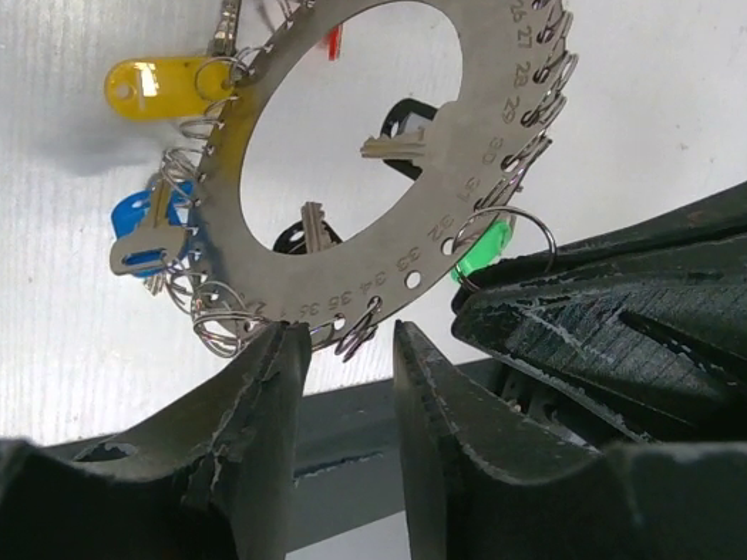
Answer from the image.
If rows were numbered upward starting from the bottom edge, which of the silver key at x=157, y=238 or the yellow tag at x=157, y=88 would be in a higher-numbered row?
Answer:
the yellow tag
When handing tools across in bottom-to-top image order, which of the yellow tag at x=157, y=88 or the silver key at x=157, y=238 passes over last?
Answer:
the yellow tag
